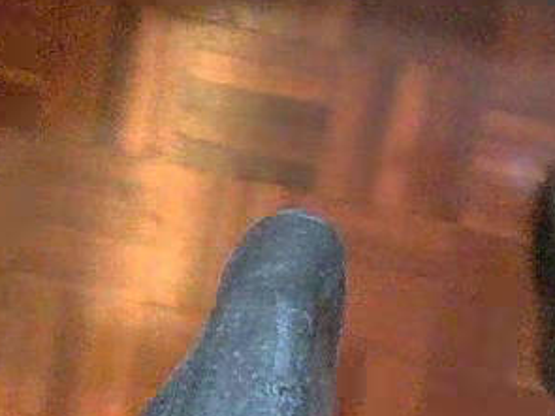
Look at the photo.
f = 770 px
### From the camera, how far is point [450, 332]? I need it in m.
roughly 0.696 m

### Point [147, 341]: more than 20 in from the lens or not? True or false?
true

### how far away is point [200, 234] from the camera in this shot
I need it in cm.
roughly 73.4 cm

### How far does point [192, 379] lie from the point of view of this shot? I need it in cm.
roughly 6.8 cm

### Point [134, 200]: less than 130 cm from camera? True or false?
true

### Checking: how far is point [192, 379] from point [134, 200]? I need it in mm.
roughly 687 mm

